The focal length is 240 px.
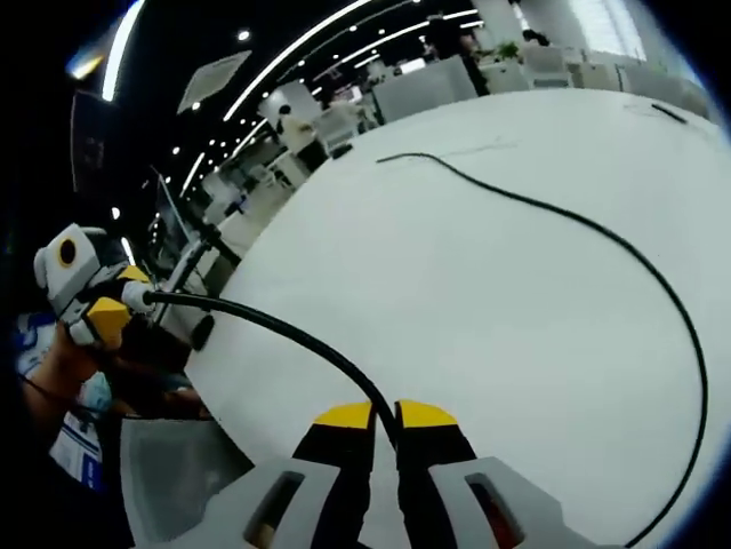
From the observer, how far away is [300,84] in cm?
435.2

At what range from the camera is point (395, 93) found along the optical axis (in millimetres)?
878

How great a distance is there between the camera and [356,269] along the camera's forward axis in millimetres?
322

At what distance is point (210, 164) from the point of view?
4.584 metres

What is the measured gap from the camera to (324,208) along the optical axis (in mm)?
546

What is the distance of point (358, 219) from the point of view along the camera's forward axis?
1.369 ft

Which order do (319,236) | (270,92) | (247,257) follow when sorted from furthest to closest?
(270,92) > (247,257) > (319,236)

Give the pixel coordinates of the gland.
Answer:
(135, 294)

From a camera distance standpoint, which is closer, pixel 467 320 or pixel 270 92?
pixel 467 320

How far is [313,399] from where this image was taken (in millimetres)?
222

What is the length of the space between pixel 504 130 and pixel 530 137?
84mm

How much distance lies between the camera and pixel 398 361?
20.4 cm

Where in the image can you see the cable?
(284, 333)

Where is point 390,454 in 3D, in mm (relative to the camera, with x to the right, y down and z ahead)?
(11, 130, 152)

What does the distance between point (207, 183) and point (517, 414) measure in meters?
6.531

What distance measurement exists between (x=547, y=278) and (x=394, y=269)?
0.556 ft

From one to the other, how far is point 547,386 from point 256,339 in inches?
15.11

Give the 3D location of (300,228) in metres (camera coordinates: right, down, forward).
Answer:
(-0.177, -0.133, 0.542)

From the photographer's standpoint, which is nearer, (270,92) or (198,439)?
(198,439)
